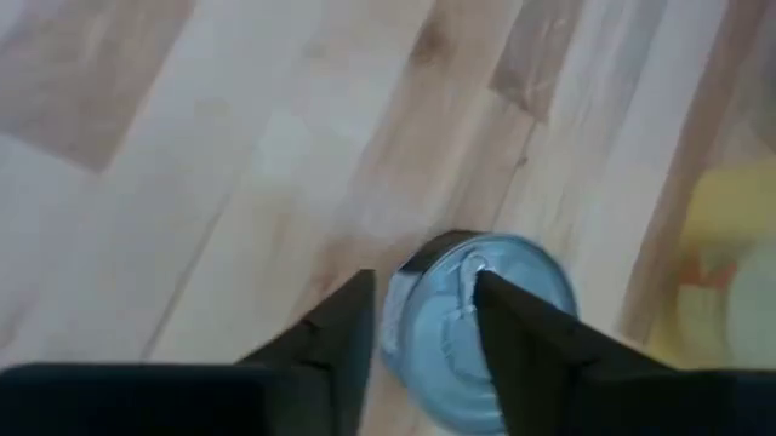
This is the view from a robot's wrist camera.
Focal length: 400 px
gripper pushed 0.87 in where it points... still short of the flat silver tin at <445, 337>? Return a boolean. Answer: True
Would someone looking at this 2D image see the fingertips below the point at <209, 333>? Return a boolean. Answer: False
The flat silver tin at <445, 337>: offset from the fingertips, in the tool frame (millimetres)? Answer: 12 to the right, then 42 down, then 33 forward
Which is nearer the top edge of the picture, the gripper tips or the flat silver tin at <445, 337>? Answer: The gripper tips
